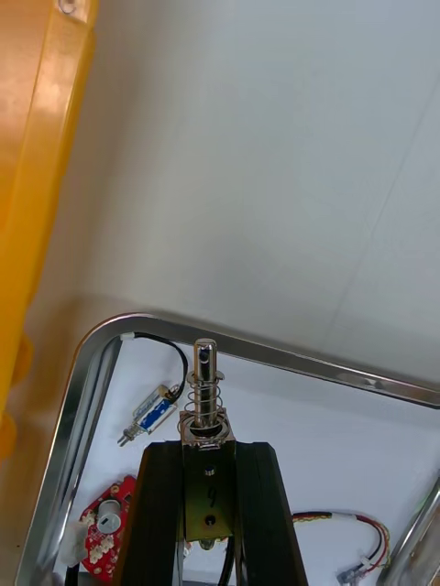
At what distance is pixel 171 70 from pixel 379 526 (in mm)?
406

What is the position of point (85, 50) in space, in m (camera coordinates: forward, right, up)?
(0.142, -0.050, 0.093)

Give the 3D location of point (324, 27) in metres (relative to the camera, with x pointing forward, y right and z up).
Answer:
(0.216, 0.069, 0.156)

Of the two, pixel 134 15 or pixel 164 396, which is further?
pixel 164 396

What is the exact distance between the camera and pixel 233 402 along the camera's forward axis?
268 mm

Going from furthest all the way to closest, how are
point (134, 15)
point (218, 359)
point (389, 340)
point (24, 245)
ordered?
point (389, 340)
point (218, 359)
point (134, 15)
point (24, 245)

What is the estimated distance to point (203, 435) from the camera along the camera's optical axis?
0.330 feet

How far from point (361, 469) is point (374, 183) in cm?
23.6

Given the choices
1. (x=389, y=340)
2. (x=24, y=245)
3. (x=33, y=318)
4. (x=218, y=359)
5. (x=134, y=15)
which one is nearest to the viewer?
(x=24, y=245)

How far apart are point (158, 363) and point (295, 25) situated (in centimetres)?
23.1

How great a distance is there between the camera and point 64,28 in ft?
0.453

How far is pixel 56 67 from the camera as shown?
0.141 metres

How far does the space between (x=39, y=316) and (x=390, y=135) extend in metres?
0.261

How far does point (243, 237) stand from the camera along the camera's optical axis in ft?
0.789

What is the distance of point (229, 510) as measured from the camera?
9.7 cm

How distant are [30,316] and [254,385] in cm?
16.3

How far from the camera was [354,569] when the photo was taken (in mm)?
334

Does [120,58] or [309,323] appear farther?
[309,323]

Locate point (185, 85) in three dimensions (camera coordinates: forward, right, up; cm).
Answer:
(21.3, -1.5, 11.8)

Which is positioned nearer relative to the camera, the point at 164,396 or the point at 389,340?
the point at 164,396

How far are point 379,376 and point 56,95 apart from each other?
25.8 centimetres

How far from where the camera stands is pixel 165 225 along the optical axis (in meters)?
0.231

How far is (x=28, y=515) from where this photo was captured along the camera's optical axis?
0.878ft
